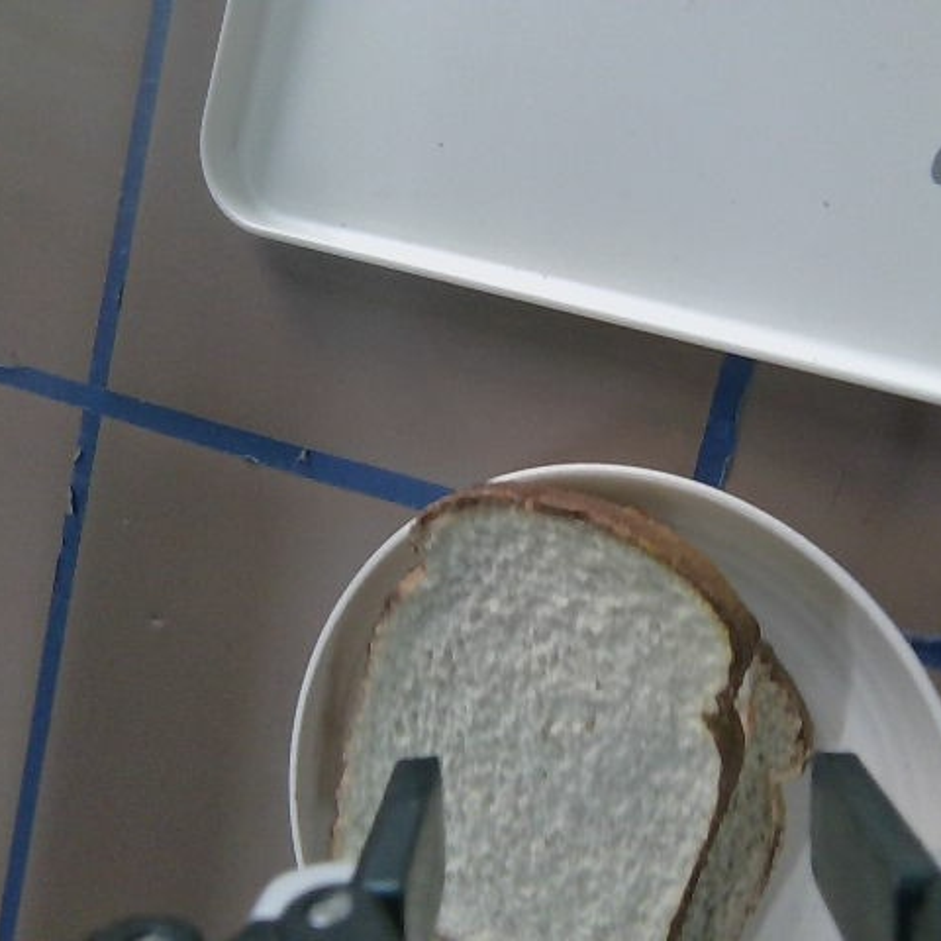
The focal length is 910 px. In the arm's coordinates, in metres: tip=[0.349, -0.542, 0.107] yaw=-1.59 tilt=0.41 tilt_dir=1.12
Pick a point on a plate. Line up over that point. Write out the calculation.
Plate: at (863, 685)
Where the gripper would land: (699, 728)
Error right in the picture: about 0.035 m
Error up in the picture: about 0.006 m
Picture right, in the arm's axes = (cos(yaw), sin(yaw)) = (cos(-1.59), sin(-1.59)) = (-0.019, -1.000)
Picture up, in the arm's axes = (-sin(yaw), cos(yaw)) = (1.000, -0.019)
Move = error right * picture right + error up * picture up = 0.035 * (-0.019, -1.000) + 0.006 * (1.000, -0.019) = (0.005, -0.035) m
Goal = tip + move = (0.349, -0.542) + (0.005, -0.035) = (0.354, -0.577) m
Length of the move = sqrt(0.005^2 + (-0.035)^2) = 0.035 m
Already lined up (within 0.02 m)? 0.035 >= 0.02, so no
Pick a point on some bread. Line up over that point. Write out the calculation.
Bread: at (612, 716)
Where the gripper would land: (699, 728)
Error right in the picture: about -0.022 m
Error up in the picture: about 0.001 m
Picture right, in the arm's axes = (cos(yaw), sin(yaw)) = (cos(-1.59), sin(-1.59)) = (-0.019, -1.000)
Picture up, in the arm's axes = (-sin(yaw), cos(yaw)) = (1.000, -0.019)
Move = error right * picture right + error up * picture up = -0.022 * (-0.019, -1.000) + 0.001 * (1.000, -0.019) = (0.001, 0.022) m
Goal = tip + move = (0.349, -0.542) + (0.001, 0.022) = (0.350, -0.520) m
Length of the move = sqrt(0.001^2 + 0.022^2) = 0.022 m
Already lined up (within 0.02 m)? 0.022 >= 0.02, so no
